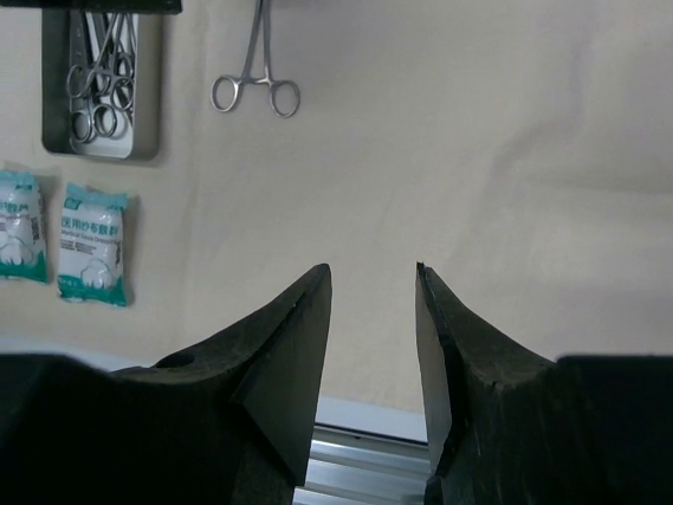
**Question:** How far does the teal-white packet located at column 90, row 261 extend at its longest? In millimeters, please.
**Answer:** 92 mm.

**Question:** Tell me the width of the teal-white packet located at column 90, row 261 in the real world. In millimeters, please.
**Answer:** 52 mm.

**Question:** What's the distance to the teal-white packet located at column 90, row 261 from the camera position? In millimeters, please.
**Answer:** 385 mm.

